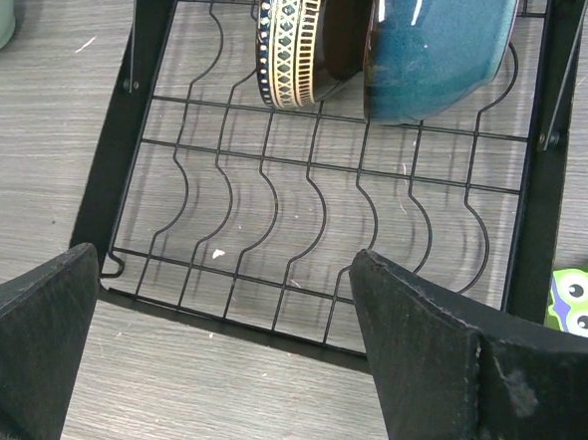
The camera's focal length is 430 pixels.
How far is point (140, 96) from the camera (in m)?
0.336
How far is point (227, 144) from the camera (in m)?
0.355
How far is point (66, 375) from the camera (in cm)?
12.1
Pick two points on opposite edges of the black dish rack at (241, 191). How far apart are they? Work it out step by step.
True size ≈ 28.4 cm
Edges: (108, 112), (563, 179)
Size in the image = √((563 - 108)² + (179 - 112)²) = 460 px
